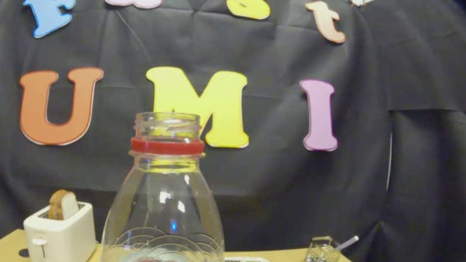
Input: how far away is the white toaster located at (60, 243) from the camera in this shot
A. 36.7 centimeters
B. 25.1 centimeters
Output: A
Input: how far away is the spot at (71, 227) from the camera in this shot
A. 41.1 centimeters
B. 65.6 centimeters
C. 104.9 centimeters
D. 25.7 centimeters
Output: A
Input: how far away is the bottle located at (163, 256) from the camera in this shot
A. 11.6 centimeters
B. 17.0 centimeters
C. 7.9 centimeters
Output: C
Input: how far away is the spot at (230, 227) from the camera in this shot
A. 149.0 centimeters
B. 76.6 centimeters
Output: B
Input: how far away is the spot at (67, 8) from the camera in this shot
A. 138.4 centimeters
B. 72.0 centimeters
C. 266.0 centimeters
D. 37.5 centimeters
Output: B
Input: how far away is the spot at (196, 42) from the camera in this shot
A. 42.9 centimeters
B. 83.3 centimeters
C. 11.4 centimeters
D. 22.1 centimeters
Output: B
